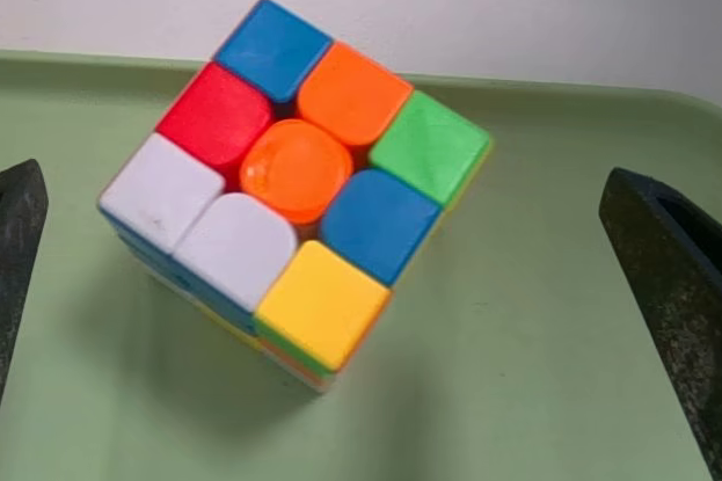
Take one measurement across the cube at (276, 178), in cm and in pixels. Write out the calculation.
Actual size ~ 5.5 cm
Endpoints: (170, 107), (407, 265)
Size in the image = sqrt((407 - 170)**2 + (265 - 107)**2) = 285 px
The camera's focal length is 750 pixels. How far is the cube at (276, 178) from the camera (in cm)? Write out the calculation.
Depth = focal length * actual size / size in the image = 750 * 5.5 / 285 = 14.5 cm
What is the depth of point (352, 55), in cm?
14.9
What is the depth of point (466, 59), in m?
0.21
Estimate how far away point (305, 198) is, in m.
0.14
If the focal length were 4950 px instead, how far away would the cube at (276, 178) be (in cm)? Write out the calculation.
Depth = focal length * actual size / size in the image = 4950 * 5.5 / 285 = 95.5 cm
